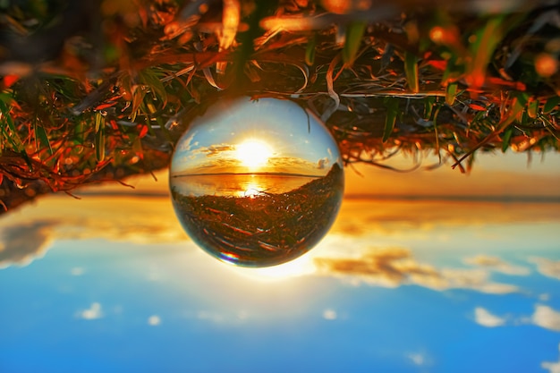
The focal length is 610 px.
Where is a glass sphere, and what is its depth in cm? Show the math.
Pixel: (257, 182)
Edge pixels: (169, 182), (343, 182)
Size in pixels = 343 − 169 = 174 px
True size ≈ 8.0 cm
Depth = focal length × true size ÷ size in pixels = 610 × 8.0 ÷ 174 = 28.0 cm
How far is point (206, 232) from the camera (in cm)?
28.8
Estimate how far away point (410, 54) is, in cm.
20.4
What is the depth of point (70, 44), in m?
0.184
